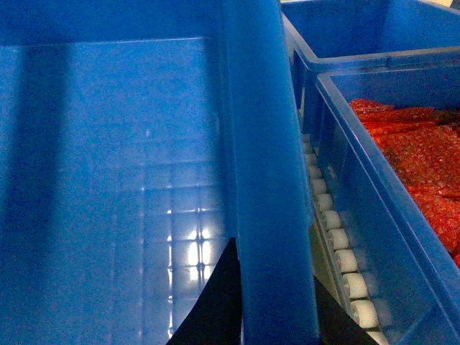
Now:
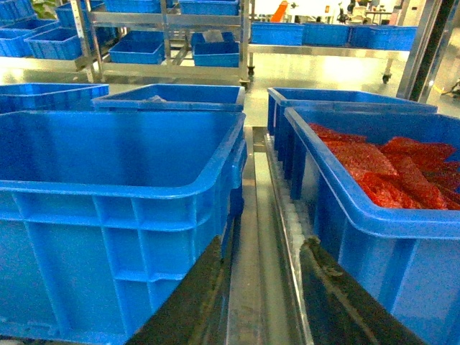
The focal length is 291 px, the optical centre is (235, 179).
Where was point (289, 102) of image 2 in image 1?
[322, 64]
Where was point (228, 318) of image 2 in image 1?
out of view
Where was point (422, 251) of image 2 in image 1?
out of view
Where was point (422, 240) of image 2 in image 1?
out of view
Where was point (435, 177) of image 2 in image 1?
out of view
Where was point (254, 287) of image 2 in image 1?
out of view
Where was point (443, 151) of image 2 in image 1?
out of view
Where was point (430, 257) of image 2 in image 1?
out of view
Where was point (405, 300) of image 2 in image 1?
out of view
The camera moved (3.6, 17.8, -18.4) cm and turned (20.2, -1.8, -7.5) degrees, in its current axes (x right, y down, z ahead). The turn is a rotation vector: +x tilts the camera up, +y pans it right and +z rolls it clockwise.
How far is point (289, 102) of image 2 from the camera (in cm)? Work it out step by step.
In image 1: (322, 64)
Lens distortion: small
With the camera's turn undone = (322, 64) rotated by (-20.2, 1.8, 7.5) degrees = (333, 183)
Shift in y = 183 − 102 = 81 px
Pixels from centre = 183 − 179 = 4 px
Depth = (focal length × move down − pixels from centre × move ahead) / shift = (291 × 17.8 − 4 × (-18.4)) / 81 = (5179.8 − (-73.6)) / 81 = 5253.4 / 81 = 64.9 cm
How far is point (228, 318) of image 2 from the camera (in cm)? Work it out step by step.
In image 1: out of view, so can't triangulate
Depth by eye ≈ 29.1 cm
